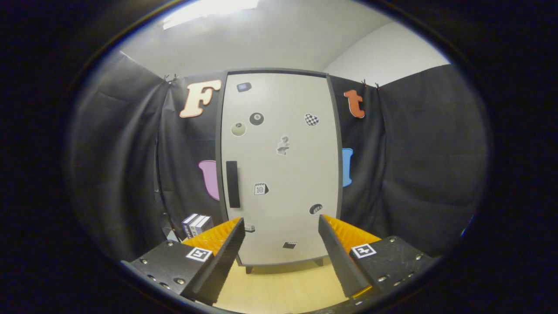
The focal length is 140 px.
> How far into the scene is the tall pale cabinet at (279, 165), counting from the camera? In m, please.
0.400
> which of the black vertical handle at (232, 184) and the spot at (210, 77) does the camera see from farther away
spot at (210, 77)
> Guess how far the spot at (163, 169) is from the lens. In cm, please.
68.8
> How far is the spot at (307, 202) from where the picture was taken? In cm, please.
41.2
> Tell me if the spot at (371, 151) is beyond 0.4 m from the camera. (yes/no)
Yes.
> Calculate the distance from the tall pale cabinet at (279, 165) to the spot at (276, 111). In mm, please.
182
